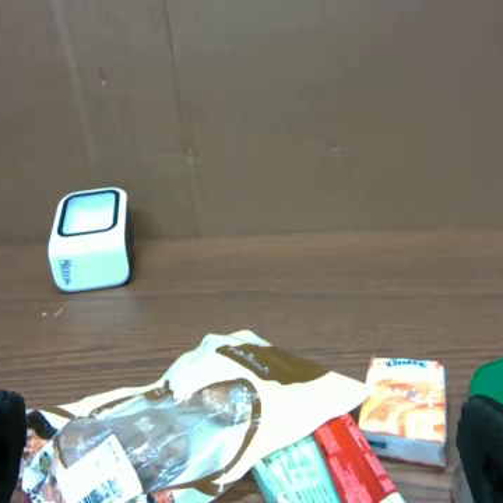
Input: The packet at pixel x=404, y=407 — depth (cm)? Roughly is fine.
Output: Approx. 30 cm.
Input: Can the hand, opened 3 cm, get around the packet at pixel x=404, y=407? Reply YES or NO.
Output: NO.
